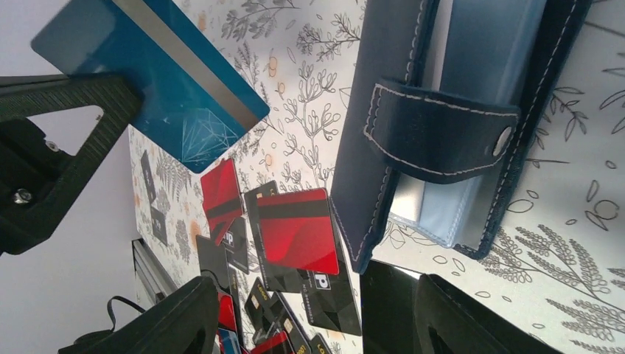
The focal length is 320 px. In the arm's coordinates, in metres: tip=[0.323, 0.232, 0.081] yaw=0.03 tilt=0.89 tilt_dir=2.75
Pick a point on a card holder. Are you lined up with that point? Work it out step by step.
Card holder: at (444, 138)
Going straight down, the gripper lands at: (360, 276)
Offset right in the picture ~ 0.028 m
Offset up in the picture ~ 0.045 m
Picture right, in the arm's axes = (cos(yaw), sin(yaw)) = (cos(0.03), sin(0.03)) = (1.000, 0.030)
Picture up, in the arm's axes = (-sin(yaw), cos(yaw)) = (-0.030, 1.000)
Move = offset right * picture right + offset up * picture up = 0.028 * (1.000, 0.030) + 0.045 * (-0.030, 1.000) = (0.027, 0.046) m
Goal = tip + move = (0.323, 0.232) + (0.027, 0.046) = (0.350, 0.278) m
Length of the move = sqrt(0.027**2 + 0.046**2) = 0.053 m
Lined up (within 0.02 m)? 0.053 >= 0.02, so no
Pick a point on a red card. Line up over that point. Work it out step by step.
Red card: at (293, 213)
Going straight down, the gripper lands at: (360, 276)
Offset right in the picture ~ -0.110 m
Offset up in the picture ~ -0.006 m (measured in the arm's xy plane; from this camera angle, the point appears above the landing spot)
Picture right, in the arm's axes = (cos(yaw), sin(yaw)) = (cos(0.03), sin(0.03)) = (1.000, 0.030)
Picture up, in the arm's axes = (-sin(yaw), cos(yaw)) = (-0.030, 1.000)
Move = offset right * picture right + offset up * picture up = -0.110 * (1.000, 0.030) + (-0.006) * (-0.030, 1.000) = (-0.110, -0.009) m
Goal = tip + move = (0.323, 0.232) + (-0.110, -0.009) = (0.213, 0.223) m
Length of the move = sqrt((-0.110)**2 + (-0.009)**2) = 0.110 m
Lined up to begin with (within 0.02 m)? 0.110 >= 0.02, so no
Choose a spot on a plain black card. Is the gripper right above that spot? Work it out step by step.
Plain black card: at (281, 276)
Going straight down, the gripper lands at: (360, 276)
Offset right in the picture ~ -0.132 m
Offset up in the picture ~ -0.060 m
Picture right, in the arm's axes = (cos(yaw), sin(yaw)) = (cos(0.03), sin(0.03)) = (1.000, 0.030)
Picture up, in the arm's axes = (-sin(yaw), cos(yaw)) = (-0.030, 1.000)
Move = offset right * picture right + offset up * picture up = -0.132 * (1.000, 0.030) + (-0.060) * (-0.030, 1.000) = (-0.130, -0.064) m
Goal = tip + move = (0.323, 0.232) + (-0.130, -0.064) = (0.193, 0.168) m
Length of the move = sqrt((-0.130)**2 + (-0.064)**2) = 0.145 m
Lined up (within 0.02 m)? 0.145 >= 0.02, so no
